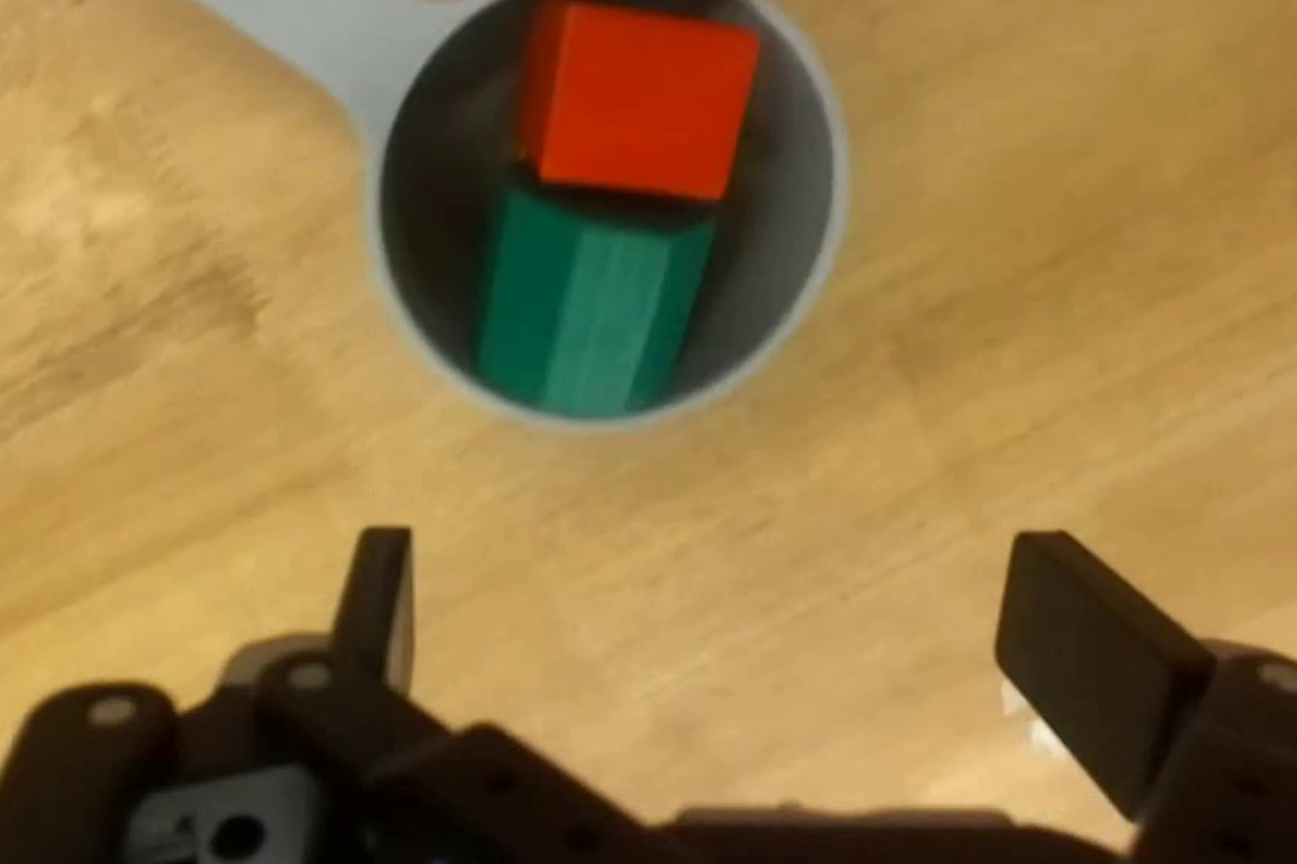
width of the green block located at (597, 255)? 3.8 cm
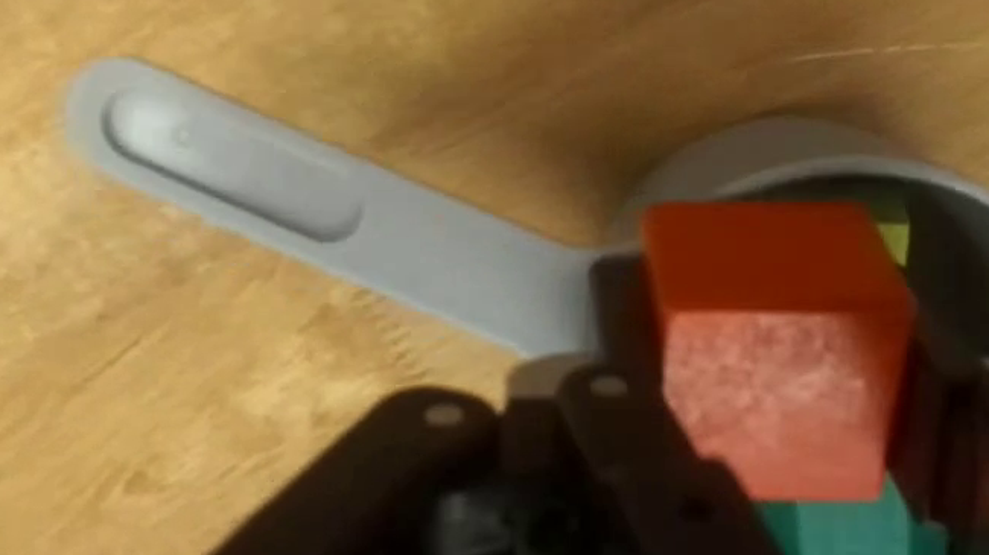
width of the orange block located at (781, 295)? 3.1 cm
